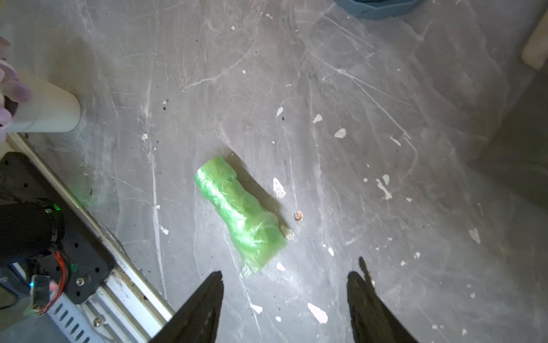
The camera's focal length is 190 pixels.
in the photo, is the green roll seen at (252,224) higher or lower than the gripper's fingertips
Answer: higher
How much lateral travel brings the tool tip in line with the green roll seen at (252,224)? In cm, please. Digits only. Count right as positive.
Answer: -3
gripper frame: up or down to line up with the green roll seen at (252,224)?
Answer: down
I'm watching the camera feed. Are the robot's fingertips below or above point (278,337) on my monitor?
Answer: above
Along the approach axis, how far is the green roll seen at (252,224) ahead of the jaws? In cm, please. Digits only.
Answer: 8
